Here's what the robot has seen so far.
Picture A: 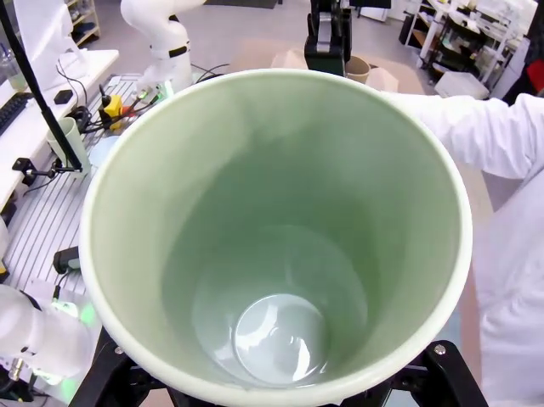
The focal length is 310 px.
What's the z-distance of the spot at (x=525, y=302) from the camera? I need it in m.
Estimated at 0.33 m.
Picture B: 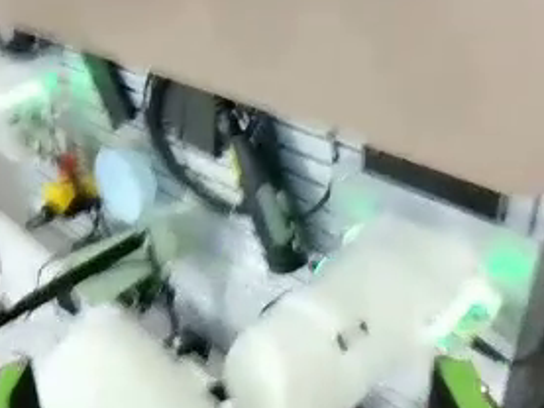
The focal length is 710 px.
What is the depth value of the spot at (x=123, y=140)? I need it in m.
Close to 1.06 m.
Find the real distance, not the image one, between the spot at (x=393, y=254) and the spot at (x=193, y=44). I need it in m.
Around 0.26 m, point to point.
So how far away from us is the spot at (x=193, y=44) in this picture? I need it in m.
Approximately 0.63 m.
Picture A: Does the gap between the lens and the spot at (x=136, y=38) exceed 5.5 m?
No.
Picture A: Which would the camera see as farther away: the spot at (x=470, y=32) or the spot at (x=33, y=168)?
That's the spot at (x=470, y=32).
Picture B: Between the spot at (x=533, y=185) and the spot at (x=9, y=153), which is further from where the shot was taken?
I think the spot at (x=9, y=153).
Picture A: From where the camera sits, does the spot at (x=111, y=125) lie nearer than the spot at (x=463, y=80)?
Yes.
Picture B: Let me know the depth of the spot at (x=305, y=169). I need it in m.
Somewhere near 0.81 m.
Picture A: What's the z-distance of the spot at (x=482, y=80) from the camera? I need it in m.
Roughly 2.50 m.
